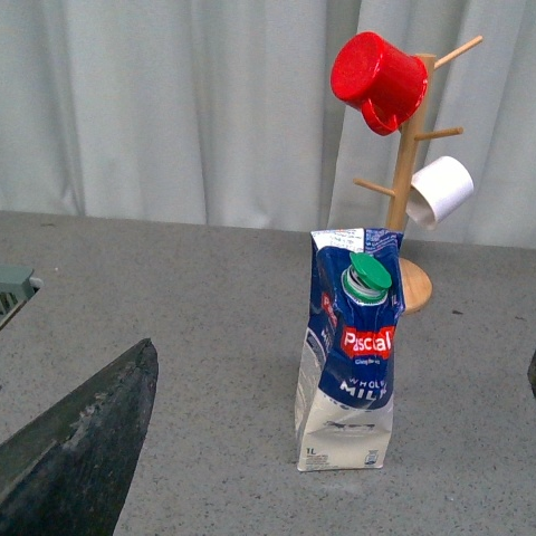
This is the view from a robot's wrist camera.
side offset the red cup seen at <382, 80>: 6.7 centimetres right.
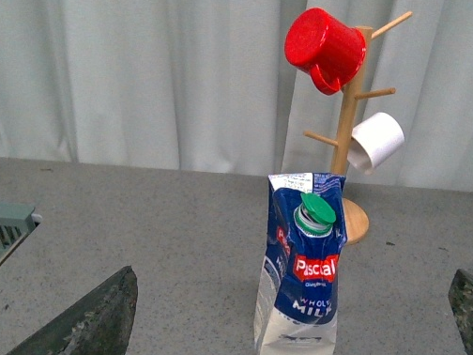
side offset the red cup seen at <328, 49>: 6.9 centimetres right.
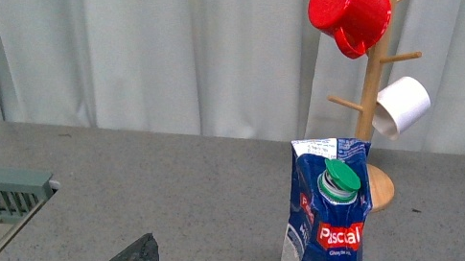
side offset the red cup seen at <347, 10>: 6.2 centimetres right.
